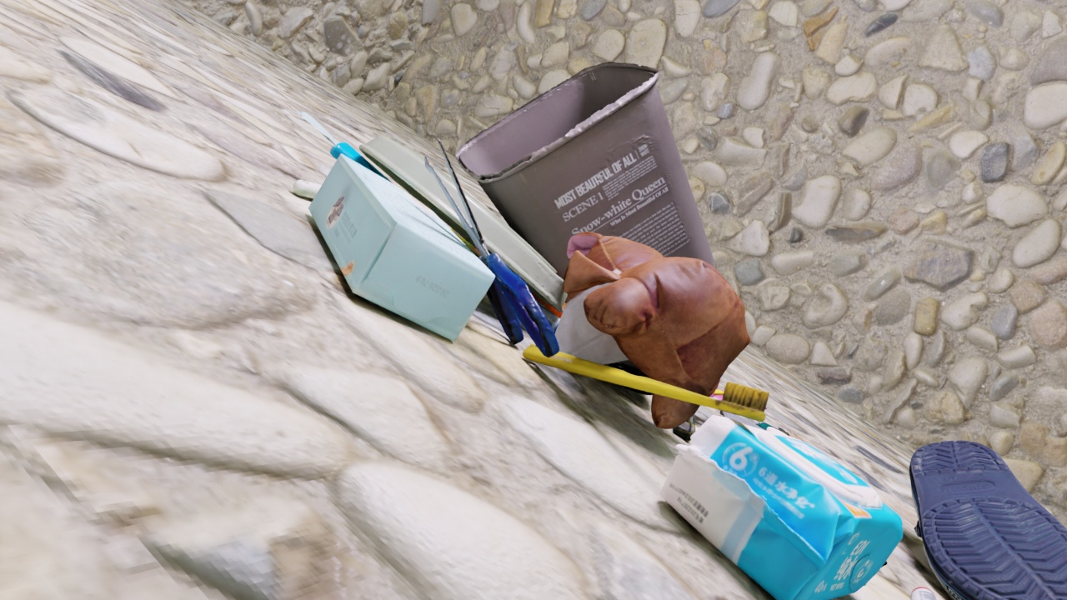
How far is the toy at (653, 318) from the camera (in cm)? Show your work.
Edge pixels: (567, 242), (725, 370)
Actual size across the view: about 15.2 cm
Apparent size = sqrt((725 - 567)^2 + (370 - 242)^2) = 203 px
Focal length: about 760 px
Distance = focal length * actual size / apparent size = 760 * 15.2 / 203 = 56.9 cm
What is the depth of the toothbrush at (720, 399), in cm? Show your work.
Edge pixels: (527, 346), (765, 407)
Actual size across the view: about 14.9 cm
Apparent size = sqrt((765 - 527)^2 + (407 - 346)^2) = 246 px
Distance = focal length * actual size / apparent size = 760 * 14.9 / 246 = 46.0 cm
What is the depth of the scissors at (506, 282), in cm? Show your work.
Edge pixels: (441, 148), (545, 355)
Actual size across the view: about 15.1 cm
Apparent size = sqrt((545 - 441)^2 + (355 - 148)^2) = 232 px
Distance = focal length * actual size / apparent size = 760 * 15.1 / 232 = 49.5 cm
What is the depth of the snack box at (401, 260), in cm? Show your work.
Edge pixels: (313, 197), (477, 307)
Actual size across the view: about 13.2 cm
Apparent size = sqrt((477 - 313)^2 + (307 - 197)^2) = 197 px
Distance = focal length * actual size / apparent size = 760 * 13.2 / 197 = 50.9 cm
